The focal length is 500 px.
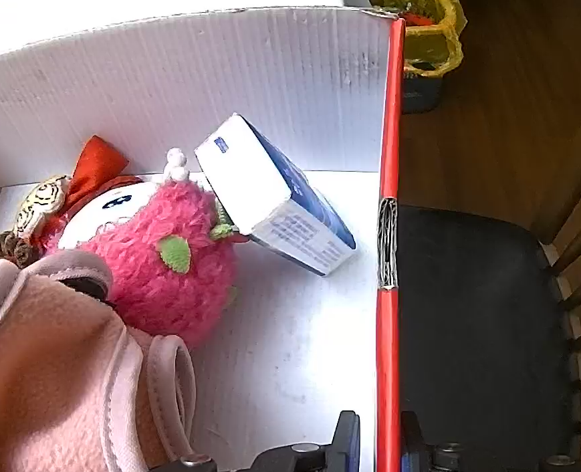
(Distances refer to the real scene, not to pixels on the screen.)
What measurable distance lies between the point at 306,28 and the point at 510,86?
4.146 feet

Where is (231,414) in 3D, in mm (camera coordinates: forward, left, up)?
(225, 30, -82)

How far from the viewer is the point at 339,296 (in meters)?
0.246

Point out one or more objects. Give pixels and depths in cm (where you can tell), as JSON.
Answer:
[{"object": "pink fleece garment", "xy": [41, 400], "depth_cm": 12.2}, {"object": "blue-and-white carton", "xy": [281, 213], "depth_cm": 18.8}, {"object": "pink plush toy", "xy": [161, 267], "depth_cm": 18.2}, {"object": "black seat", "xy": [484, 326], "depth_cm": 54.8}, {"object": "yellow bag", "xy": [415, 19]}, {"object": "red-and-white cardboard box", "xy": [390, 260]}]

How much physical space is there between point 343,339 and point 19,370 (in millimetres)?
155

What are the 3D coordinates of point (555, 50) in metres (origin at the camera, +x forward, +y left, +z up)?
(1.352, -0.801, 0.620)

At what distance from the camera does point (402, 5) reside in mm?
1181

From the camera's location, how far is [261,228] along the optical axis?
190 millimetres

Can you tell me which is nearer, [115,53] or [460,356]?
[115,53]

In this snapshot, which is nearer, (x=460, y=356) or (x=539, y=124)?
(x=460, y=356)

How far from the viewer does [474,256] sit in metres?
0.597

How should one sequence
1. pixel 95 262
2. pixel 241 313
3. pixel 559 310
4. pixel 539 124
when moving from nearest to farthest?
1. pixel 95 262
2. pixel 241 313
3. pixel 559 310
4. pixel 539 124

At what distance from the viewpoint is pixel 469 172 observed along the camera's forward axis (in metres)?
1.119

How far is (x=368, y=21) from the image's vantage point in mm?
191

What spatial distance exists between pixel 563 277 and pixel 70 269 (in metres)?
0.587

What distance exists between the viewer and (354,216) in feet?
0.872

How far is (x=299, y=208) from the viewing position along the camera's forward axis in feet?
0.629

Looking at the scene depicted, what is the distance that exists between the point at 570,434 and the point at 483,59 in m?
1.166
